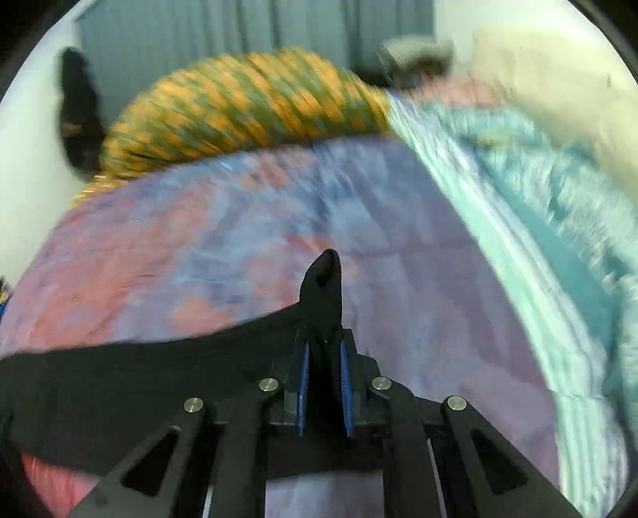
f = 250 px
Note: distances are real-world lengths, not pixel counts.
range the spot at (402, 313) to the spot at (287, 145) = 0.478 m
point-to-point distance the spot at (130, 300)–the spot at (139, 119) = 0.584 m
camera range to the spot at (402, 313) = 0.219 m
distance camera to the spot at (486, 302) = 0.212 m
